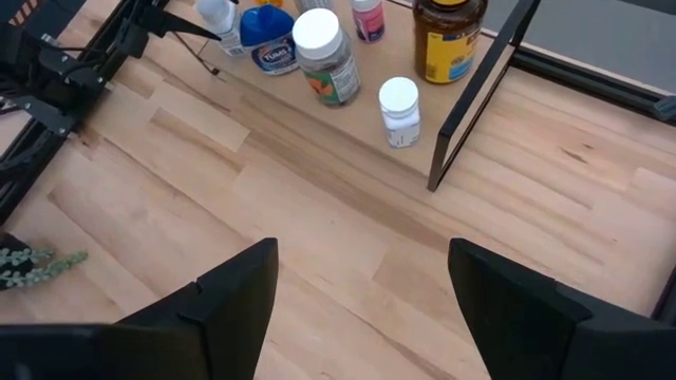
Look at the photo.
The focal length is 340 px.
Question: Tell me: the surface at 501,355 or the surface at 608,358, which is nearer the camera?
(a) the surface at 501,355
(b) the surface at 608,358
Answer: (b)

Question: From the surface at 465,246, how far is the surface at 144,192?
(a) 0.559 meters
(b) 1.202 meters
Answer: (a)

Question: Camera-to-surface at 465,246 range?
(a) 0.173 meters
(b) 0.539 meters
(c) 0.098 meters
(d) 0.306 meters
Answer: (c)

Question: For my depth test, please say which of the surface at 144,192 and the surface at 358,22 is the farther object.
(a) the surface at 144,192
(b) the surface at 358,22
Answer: (a)

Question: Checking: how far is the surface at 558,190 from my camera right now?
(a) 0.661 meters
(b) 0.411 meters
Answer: (b)

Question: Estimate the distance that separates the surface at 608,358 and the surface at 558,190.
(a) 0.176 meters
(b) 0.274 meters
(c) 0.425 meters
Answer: (c)

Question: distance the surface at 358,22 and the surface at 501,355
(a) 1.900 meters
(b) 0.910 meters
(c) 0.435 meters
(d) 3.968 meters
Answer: (c)

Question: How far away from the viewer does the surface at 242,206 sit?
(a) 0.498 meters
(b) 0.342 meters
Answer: (a)

